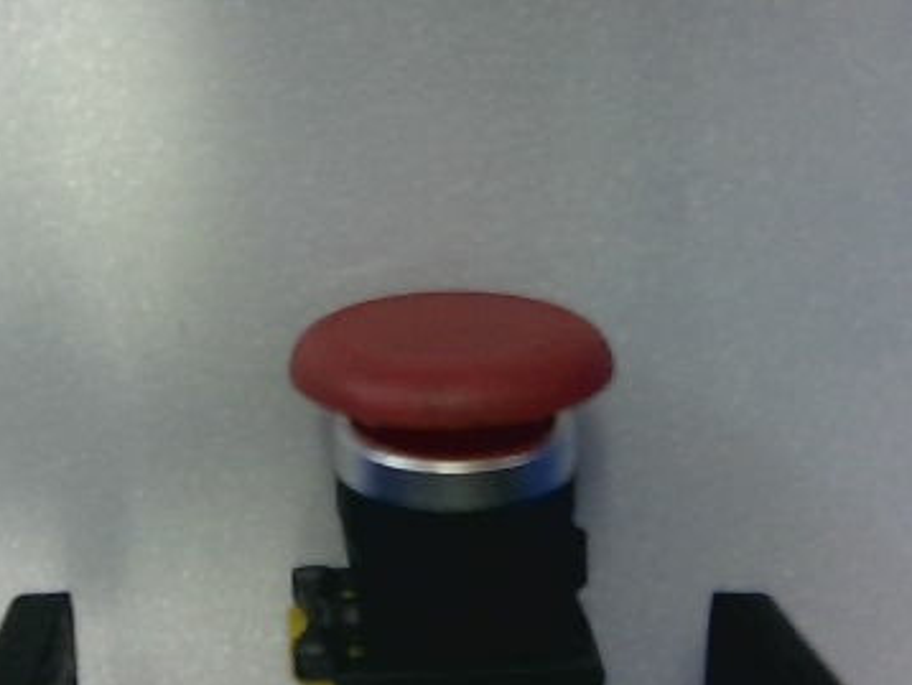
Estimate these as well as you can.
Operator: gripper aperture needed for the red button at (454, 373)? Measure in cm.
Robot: about 3.7 cm
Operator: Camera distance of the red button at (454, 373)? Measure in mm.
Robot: about 130 mm
